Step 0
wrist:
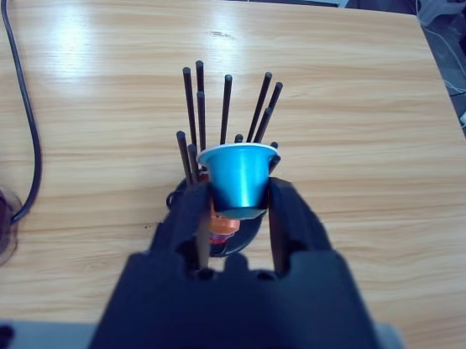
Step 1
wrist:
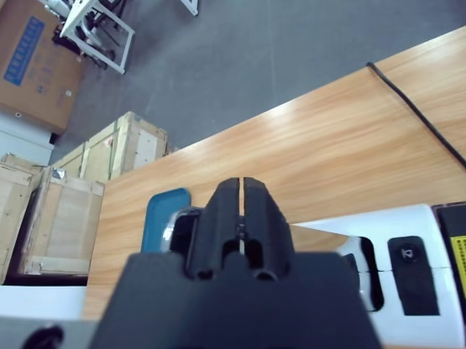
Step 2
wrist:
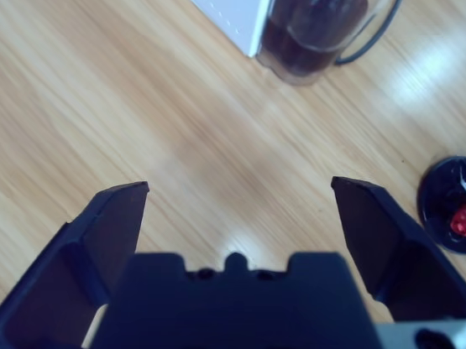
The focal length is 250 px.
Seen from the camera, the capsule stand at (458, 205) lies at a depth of 26 centimetres.
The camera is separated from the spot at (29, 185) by 24 centimetres.
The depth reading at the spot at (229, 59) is 28 centimetres.
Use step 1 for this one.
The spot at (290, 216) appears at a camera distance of 45 centimetres.
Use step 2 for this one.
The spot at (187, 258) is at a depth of 24 centimetres.
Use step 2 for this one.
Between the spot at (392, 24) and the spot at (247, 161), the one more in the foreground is the spot at (247, 161).
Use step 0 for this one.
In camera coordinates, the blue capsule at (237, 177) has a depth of 10 centimetres.
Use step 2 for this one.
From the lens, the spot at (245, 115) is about 27 centimetres away.
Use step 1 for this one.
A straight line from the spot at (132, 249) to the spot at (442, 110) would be 75 centimetres long.
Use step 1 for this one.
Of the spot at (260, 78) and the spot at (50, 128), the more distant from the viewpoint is the spot at (50, 128).
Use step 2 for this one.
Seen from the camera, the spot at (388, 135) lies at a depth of 28 centimetres.
